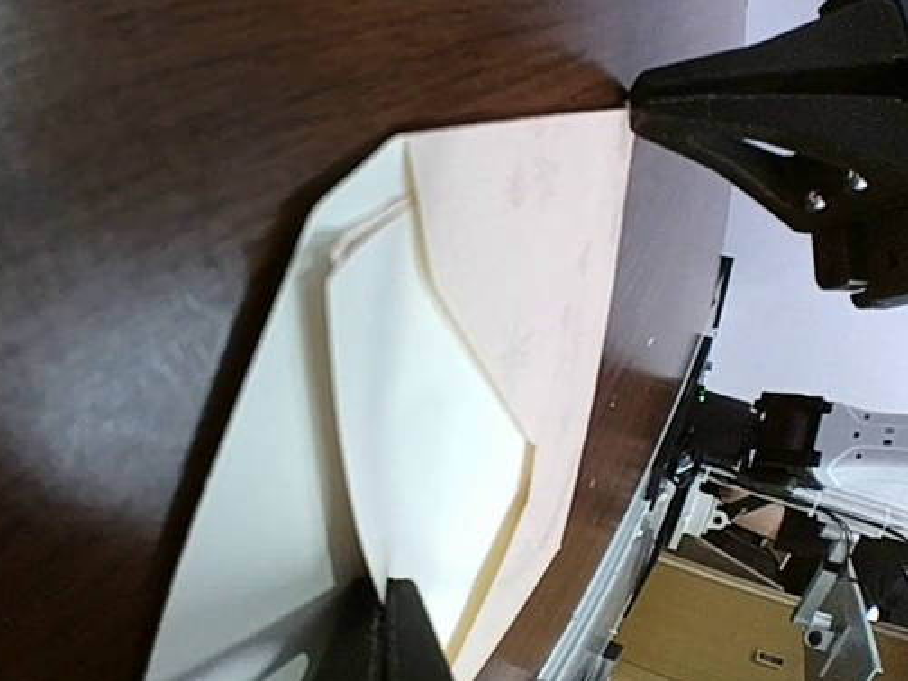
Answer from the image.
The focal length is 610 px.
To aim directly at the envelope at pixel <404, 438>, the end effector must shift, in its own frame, up.
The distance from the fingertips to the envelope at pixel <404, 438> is 3 cm.
